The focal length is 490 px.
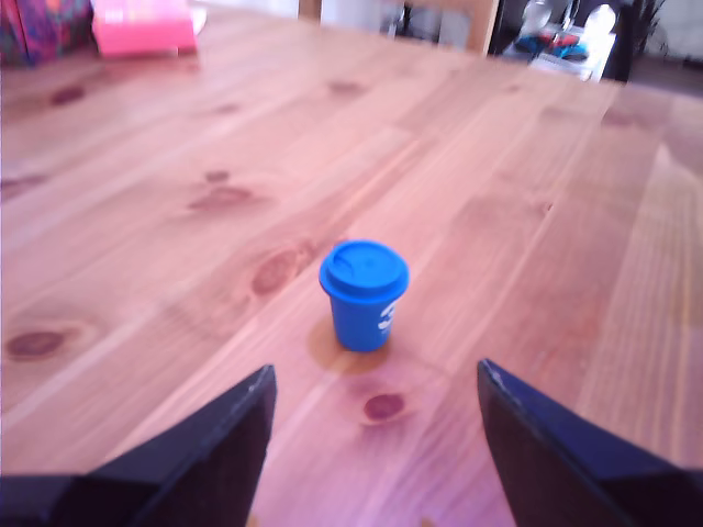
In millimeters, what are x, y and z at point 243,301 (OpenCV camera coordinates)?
(-53, 16, 238)

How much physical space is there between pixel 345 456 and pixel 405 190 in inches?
7.27

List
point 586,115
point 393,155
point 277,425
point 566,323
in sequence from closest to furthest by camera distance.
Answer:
point 277,425
point 566,323
point 393,155
point 586,115

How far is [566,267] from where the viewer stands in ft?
0.863

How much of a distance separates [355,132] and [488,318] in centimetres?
20.3

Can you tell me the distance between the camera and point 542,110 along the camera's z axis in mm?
415

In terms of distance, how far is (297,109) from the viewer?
1.333 ft

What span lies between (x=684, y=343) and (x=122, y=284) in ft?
0.868

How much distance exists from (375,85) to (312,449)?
0.356 metres

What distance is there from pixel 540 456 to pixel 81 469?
0.516ft

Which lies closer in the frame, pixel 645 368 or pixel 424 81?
pixel 645 368

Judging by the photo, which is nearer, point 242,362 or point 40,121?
point 242,362

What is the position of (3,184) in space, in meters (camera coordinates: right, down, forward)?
(-0.218, -0.052, 0.310)

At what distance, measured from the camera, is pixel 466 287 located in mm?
249

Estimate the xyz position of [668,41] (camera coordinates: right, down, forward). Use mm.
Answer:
(1714, -1242, 2710)

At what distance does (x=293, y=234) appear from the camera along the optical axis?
27.9 centimetres

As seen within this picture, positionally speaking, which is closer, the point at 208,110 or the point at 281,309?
the point at 281,309

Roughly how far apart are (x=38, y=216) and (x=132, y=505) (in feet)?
0.899

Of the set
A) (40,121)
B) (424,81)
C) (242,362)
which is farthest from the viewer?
(424,81)

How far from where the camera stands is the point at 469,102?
1.389 feet

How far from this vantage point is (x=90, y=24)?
50.4 cm

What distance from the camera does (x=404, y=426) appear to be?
0.189 m

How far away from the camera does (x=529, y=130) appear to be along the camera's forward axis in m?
0.387
